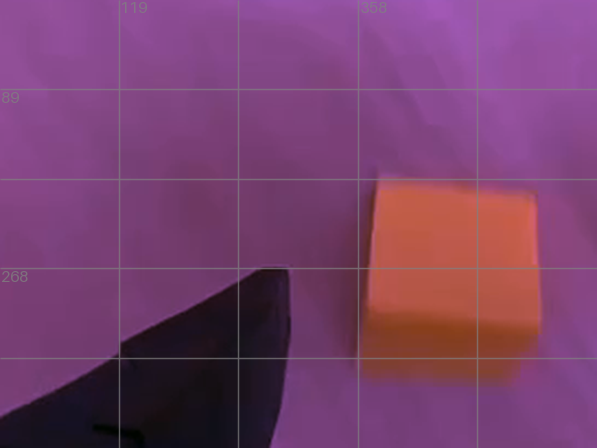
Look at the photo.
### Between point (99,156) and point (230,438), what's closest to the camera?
Point (230,438).

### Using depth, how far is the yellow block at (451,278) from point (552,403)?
4.3 centimeters.

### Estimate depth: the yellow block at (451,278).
12.3 centimeters.

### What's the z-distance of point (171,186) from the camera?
14.2 centimeters.

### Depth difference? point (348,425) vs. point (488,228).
2.1 centimeters.

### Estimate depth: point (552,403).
14.4 centimeters.

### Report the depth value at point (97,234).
14.6 centimeters.

